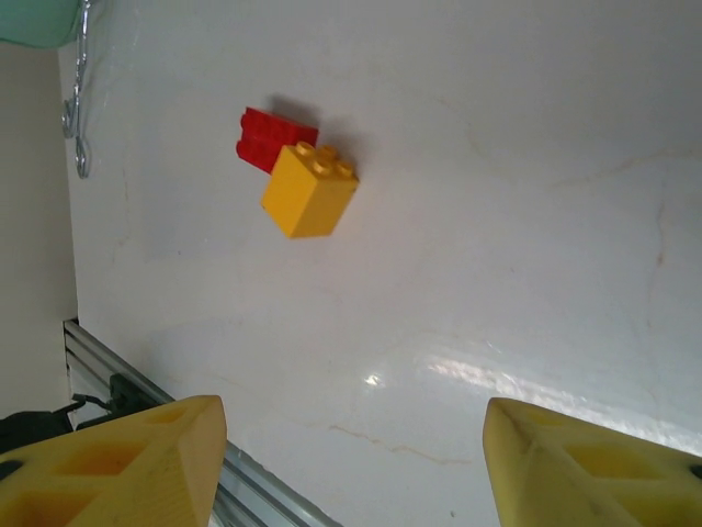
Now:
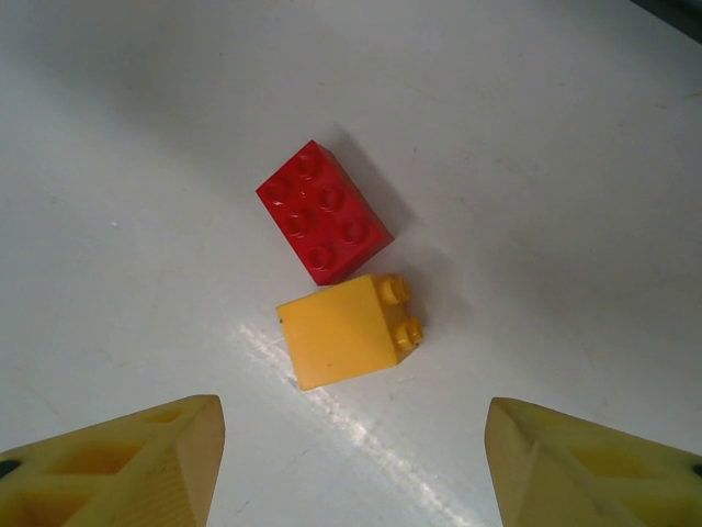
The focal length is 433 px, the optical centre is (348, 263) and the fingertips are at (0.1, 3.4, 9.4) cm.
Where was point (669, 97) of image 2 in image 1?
out of view
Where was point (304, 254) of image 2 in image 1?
[264, 166]
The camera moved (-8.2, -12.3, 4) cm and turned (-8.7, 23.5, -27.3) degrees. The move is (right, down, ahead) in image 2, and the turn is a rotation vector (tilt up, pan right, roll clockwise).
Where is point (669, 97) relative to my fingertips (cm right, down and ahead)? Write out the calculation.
In image 1: out of view, so can't triangulate
Estimated depth ≈ 14.3 cm
Right of the camera ≈ 10.8 cm
Down from the camera ≈ -5.6 cm
Offset = (right, down, depth) - fingertips = (10.8, -5.6, 14.3) - (0.1, 3.4, 9.4) = (10.7, -9.0, 4.9) cm
Between the fingers? no
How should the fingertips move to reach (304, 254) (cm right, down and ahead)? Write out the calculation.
In image 1: (264, 166)
Lens distortion: small
Without the rotation = (264, 166) rotated by (8.7, -23.5, 27.3) degrees = (137, -9)
Parallax in y = -9 - 254 = -263 px
Pixels from centre = -9 - 263 = -272 px
Depth = (focal length · move down - pixels from centre · move ahead) / parallax = (433 · (-12.3) - (-272) · 4) / (-263) = (-5325.9 - (-1088)) / (-263) = -4237.9 / (-263) = 16.1 cm
Right of the camera = (x - centre x) · depth / focal length = (304 - 348) · 16.1 / 433 = -1.6 cm
Down from the camera = (y - centre y) · depth / focal length = (254 - 263) · 16.1 / 433 = -0.3 cm
Offset = (right, down, depth) - fingertips = (-1.6, -0.3, 16.1) - (0.1, 3.4, 9.4) = (-1.7, -3.7, 6.7) cm
Between the fingers? no
